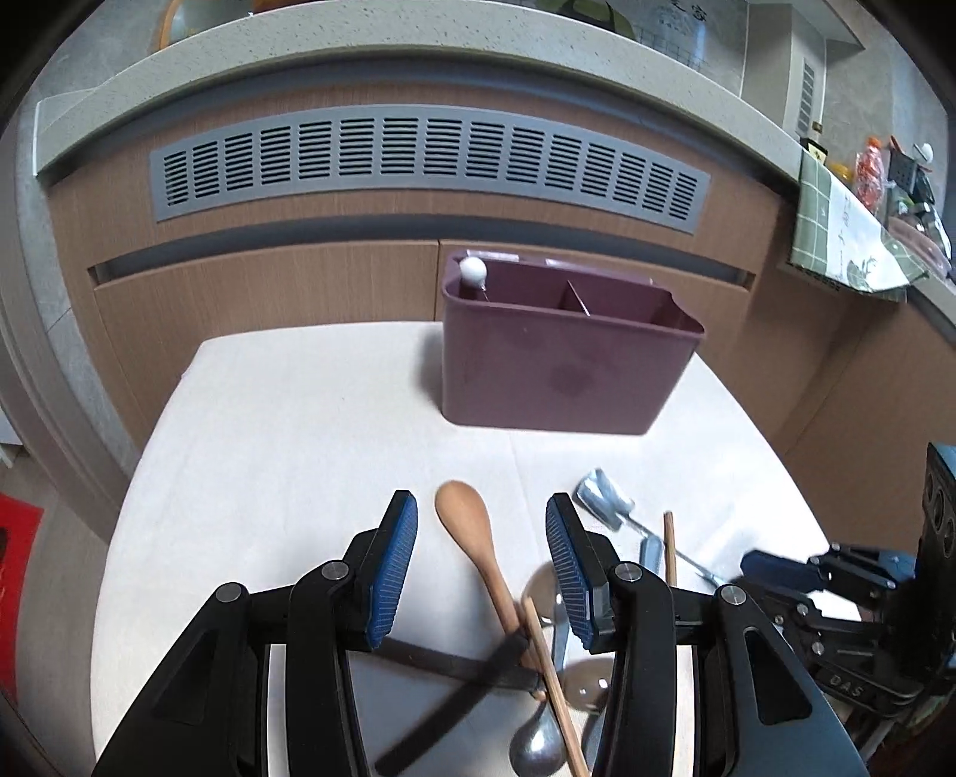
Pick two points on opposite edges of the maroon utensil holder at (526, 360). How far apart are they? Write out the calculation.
Physical span: about 13.1 cm
Edges: (565, 431), (575, 265)
Span in the image = sqrt((575 - 565)^2 + (431 - 265)^2) = 166 px
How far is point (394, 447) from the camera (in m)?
0.25
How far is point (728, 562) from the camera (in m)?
0.20
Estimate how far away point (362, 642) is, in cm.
6.2
